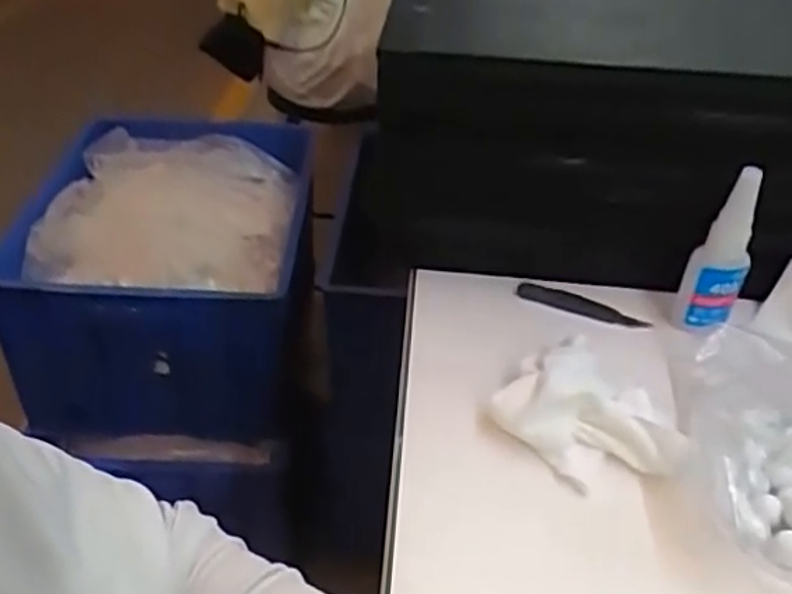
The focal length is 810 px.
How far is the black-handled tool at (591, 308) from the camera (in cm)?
51.0
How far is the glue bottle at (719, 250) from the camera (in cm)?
47.6
